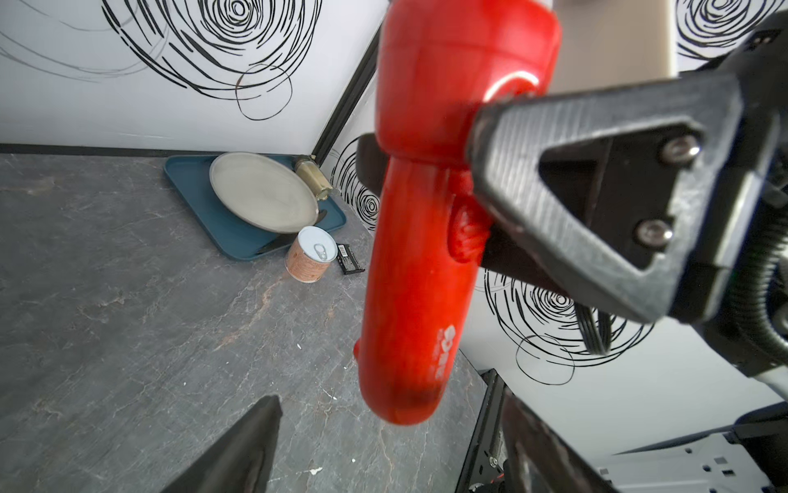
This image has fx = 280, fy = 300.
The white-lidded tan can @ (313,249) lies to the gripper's left.
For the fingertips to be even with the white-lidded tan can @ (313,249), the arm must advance 36 cm.
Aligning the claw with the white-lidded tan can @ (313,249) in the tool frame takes 13 cm to the left and 13 cm down.
